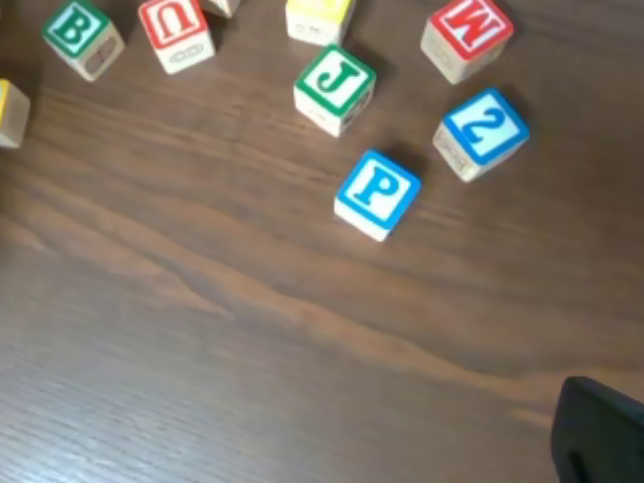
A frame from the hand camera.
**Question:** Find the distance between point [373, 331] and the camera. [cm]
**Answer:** Maybe 33.7 centimetres.

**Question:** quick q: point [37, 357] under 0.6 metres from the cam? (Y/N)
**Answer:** Y.

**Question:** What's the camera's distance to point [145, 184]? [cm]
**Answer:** 34.8 centimetres from the camera.

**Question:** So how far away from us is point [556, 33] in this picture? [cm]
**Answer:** Maybe 36.4 centimetres.

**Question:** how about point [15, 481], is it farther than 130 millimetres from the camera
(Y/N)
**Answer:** Y.

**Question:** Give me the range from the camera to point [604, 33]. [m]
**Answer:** I'd estimate 0.365 metres.

